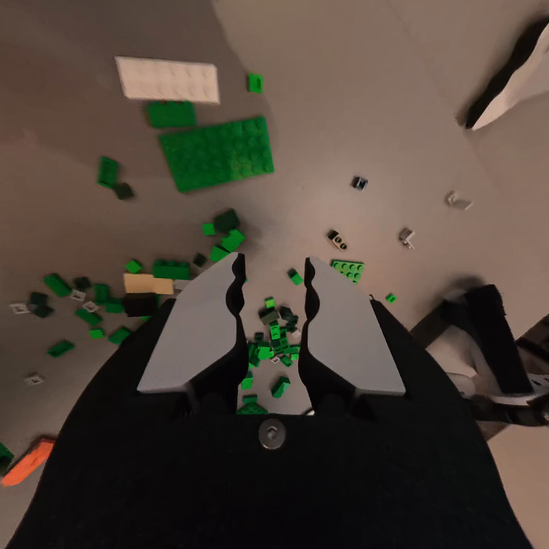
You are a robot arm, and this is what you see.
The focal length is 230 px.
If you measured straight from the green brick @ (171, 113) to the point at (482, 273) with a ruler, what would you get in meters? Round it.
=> Close to 0.32m.
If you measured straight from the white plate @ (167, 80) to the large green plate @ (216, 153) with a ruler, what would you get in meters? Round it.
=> Close to 0.04m.
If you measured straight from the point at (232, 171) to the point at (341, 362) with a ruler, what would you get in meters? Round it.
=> Close to 0.13m.
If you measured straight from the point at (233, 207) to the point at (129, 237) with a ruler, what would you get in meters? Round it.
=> Close to 0.07m.
